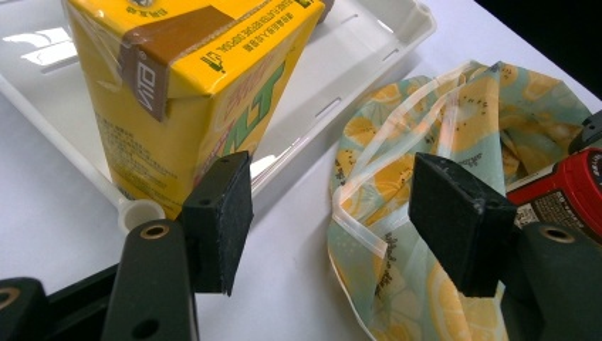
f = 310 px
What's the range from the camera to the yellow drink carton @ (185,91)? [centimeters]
7.1 cm from the camera.

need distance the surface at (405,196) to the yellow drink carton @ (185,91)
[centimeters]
Estimated: 13.3 cm.

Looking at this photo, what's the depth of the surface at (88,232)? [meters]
0.145 m.

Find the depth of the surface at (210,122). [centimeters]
Roughly 8.0 cm.

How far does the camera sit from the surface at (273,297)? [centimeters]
16.1 cm from the camera.

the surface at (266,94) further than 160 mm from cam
No.

